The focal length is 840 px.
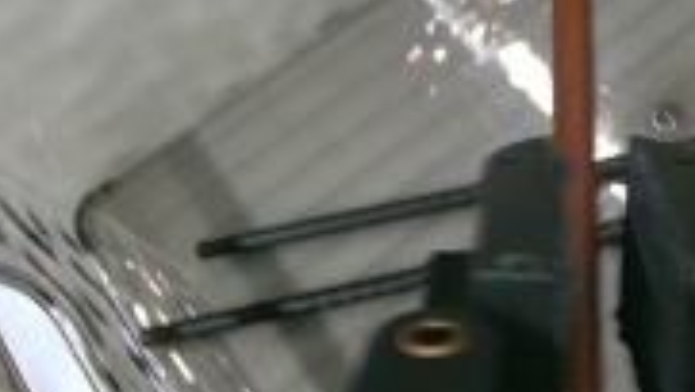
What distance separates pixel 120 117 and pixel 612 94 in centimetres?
11.6

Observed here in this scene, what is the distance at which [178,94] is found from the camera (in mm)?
209

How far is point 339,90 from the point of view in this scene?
214 millimetres

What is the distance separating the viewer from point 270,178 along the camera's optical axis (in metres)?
0.21

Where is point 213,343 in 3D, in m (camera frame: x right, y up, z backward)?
(-0.029, -0.033, -0.200)

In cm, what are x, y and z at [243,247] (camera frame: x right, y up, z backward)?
(-2.3, -1.2, -20.5)

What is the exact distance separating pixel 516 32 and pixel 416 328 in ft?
0.49

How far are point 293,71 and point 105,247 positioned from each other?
0.06 metres

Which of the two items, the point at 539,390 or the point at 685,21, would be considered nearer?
the point at 539,390

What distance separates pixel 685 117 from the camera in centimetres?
18.9

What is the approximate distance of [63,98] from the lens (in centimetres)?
19.0

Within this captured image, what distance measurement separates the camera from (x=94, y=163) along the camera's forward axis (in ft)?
0.70

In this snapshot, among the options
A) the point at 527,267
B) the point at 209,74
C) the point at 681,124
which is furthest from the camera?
the point at 209,74

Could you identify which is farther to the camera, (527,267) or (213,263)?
(213,263)

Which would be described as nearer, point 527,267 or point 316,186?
point 527,267

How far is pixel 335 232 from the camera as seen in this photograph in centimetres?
20.1

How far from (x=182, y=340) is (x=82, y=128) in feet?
0.17

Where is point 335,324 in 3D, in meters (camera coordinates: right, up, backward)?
(-0.002, -0.029, -0.195)

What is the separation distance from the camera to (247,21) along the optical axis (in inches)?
7.96

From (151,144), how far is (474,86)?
81 millimetres

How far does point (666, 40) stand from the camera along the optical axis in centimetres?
19.6

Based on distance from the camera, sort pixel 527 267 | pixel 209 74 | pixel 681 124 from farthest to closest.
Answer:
pixel 209 74 > pixel 681 124 > pixel 527 267

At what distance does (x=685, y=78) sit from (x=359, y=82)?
0.08 metres
